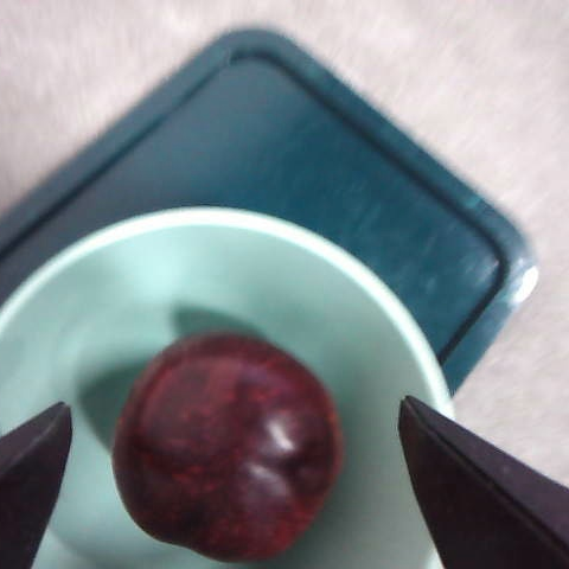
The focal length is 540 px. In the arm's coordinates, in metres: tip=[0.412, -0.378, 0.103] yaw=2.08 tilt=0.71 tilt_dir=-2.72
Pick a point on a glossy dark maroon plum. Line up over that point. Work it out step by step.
Glossy dark maroon plum: pixel (227, 447)
Spot straight below the gripper: (239, 419)
Error right in the image ≈ -0.003 m
Error up in the image ≈ -0.007 m
Image right, in the arm's axes = (cos(yaw), sin(yaw)) = (cos(2.08), sin(2.08)) = (-0.487, 0.873)
Image up, in the arm's axes = (-sin(yaw), cos(yaw)) = (-0.873, -0.487)
Move = error right × image right + error up × image up = -0.003 × (-0.487, 0.873) + (-0.007) × (-0.873, -0.487) = (0.008, 0.001) m
Goal = tip + move = (0.412, -0.378) + (0.008, 0.001) = (0.420, -0.377) m
Length of the move = √(0.008² + 0.001²) = 0.008 m
Lined up already (within 0.02 m)? 0.008 < 0.02, so yes
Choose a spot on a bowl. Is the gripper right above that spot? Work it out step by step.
Bowl: pixel (153, 279)
Spot straight below the gripper: (239, 419)
Error right in the image ≈ -0.025 m
Error up in the image ≈ 0.047 m
Image right, in the arm's axes = (cos(yaw), sin(yaw)) = (cos(2.08), sin(2.08)) = (-0.487, 0.873)
Image up, in the arm's axes = (-sin(yaw), cos(yaw)) = (-0.873, -0.487)
Move = error right × image right + error up × image up = -0.025 × (-0.487, 0.873) + 0.047 × (-0.873, -0.487) = (-0.029, -0.045) m
Goal = tip + move = (0.412, -0.378) + (-0.029, -0.045) = (0.383, -0.423) m
Length of the move = √((-0.029)² + (-0.045)²) = 0.054 m
Lined up (within 0.02 m)? 0.054 ≥ 0.02, so no
